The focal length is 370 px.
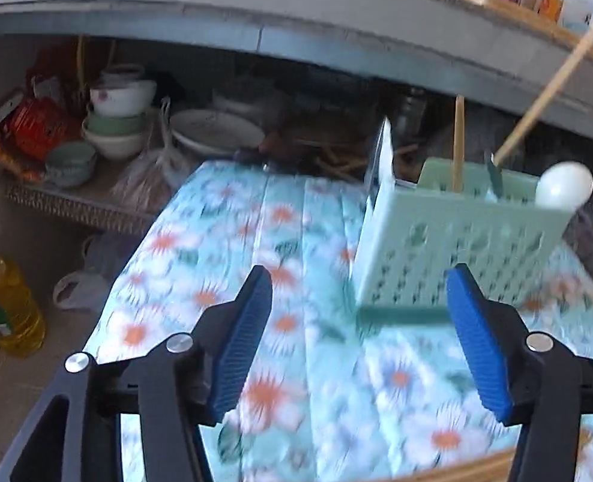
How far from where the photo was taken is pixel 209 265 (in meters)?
0.342

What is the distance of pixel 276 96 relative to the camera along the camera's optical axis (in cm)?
78.5

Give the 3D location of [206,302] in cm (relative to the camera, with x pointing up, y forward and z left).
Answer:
(-5.3, 30.7, 7.8)

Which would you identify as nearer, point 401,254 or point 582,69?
point 401,254

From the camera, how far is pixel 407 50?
1.098 ft

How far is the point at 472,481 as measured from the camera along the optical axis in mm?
197

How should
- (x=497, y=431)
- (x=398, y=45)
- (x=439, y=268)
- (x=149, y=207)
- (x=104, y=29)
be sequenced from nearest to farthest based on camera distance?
(x=497, y=431)
(x=439, y=268)
(x=398, y=45)
(x=104, y=29)
(x=149, y=207)

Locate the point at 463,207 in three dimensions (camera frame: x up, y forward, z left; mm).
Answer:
(22, 252, -123)

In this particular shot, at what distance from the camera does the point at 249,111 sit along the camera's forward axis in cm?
77.3

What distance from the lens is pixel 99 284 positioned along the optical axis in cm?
83.6

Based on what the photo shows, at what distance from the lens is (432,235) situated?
269 mm

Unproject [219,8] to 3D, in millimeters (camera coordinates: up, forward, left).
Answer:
(234, 323, 90)

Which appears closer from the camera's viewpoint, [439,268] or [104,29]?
[439,268]

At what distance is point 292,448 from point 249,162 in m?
0.390

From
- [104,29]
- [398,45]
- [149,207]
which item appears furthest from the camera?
[149,207]

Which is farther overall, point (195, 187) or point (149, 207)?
point (149, 207)

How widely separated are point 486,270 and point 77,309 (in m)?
0.905

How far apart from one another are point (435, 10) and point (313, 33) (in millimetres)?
131

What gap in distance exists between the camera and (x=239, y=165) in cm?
50.9

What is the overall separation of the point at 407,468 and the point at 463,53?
393 mm

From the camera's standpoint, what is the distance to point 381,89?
81.4cm

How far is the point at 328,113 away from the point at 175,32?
0.431m

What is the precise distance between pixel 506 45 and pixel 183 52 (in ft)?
2.772
